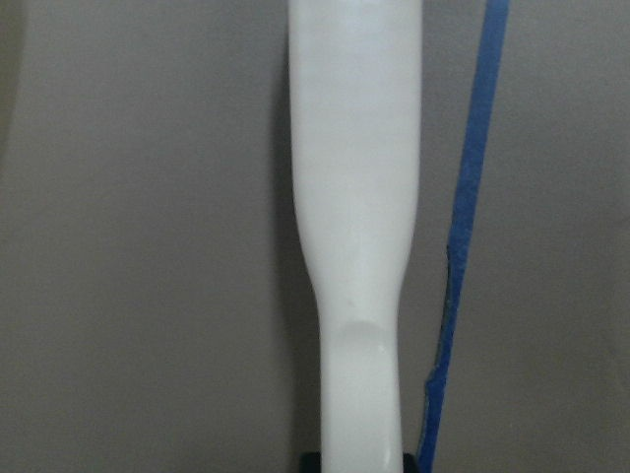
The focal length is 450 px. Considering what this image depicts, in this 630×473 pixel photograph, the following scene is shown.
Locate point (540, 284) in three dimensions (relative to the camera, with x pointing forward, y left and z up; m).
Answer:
(0.207, -0.102, -0.022)

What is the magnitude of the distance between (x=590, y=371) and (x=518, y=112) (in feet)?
0.399

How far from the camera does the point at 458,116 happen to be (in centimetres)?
20.8

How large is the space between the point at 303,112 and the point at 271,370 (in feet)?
0.440

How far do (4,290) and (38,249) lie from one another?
3.0cm

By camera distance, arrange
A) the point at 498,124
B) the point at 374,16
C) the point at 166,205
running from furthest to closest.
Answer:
1. the point at 166,205
2. the point at 498,124
3. the point at 374,16

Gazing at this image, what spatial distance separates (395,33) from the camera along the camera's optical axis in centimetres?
14.0

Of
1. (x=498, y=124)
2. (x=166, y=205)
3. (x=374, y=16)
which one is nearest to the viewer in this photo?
(x=374, y=16)

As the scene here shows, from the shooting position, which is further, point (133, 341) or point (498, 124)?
point (133, 341)

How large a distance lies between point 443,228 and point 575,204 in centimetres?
5.8

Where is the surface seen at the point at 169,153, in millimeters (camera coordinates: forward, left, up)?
(227, 73, 41)

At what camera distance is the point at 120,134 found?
9.05 inches

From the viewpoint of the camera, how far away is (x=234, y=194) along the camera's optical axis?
0.734 ft

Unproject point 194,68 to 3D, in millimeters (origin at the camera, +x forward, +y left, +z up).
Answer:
(223, 60, 82)

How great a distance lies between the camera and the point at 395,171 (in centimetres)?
14.0

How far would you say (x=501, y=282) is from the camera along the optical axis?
209 millimetres

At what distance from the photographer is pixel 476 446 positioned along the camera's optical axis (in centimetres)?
21.3

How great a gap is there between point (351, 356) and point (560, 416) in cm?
13.2

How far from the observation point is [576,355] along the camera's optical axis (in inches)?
8.12

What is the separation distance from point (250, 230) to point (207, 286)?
3.6 cm

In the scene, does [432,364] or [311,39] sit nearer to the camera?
[311,39]

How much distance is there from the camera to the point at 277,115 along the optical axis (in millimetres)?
219

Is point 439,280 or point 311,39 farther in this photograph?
point 439,280
